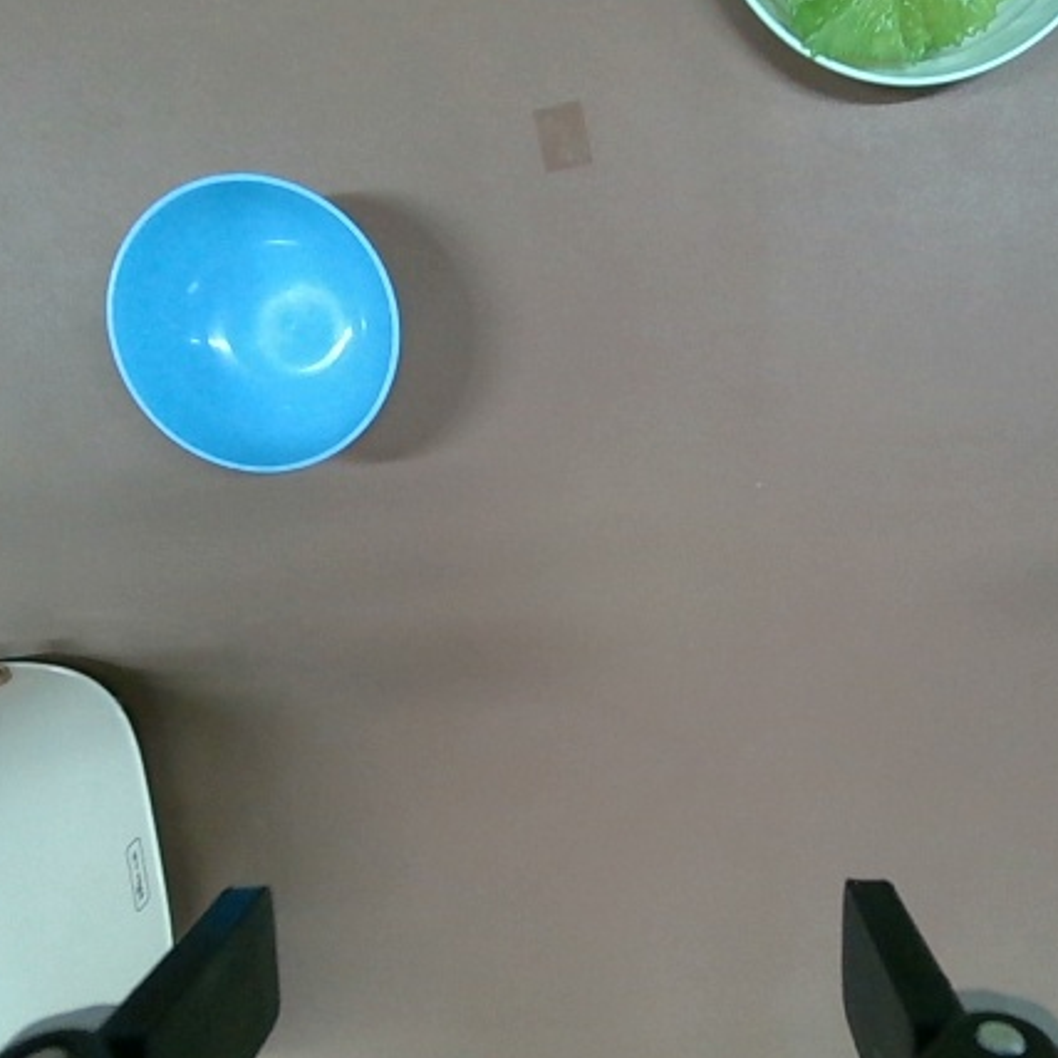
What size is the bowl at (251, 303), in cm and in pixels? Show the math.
True size ≈ 13.4 cm
Edges: (144, 214), (360, 429)
Size in pixels = √((360 - 144)² + (429 - 214)²) = 305 px
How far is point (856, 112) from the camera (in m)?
0.465
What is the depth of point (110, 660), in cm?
53.4
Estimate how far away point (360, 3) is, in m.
0.454
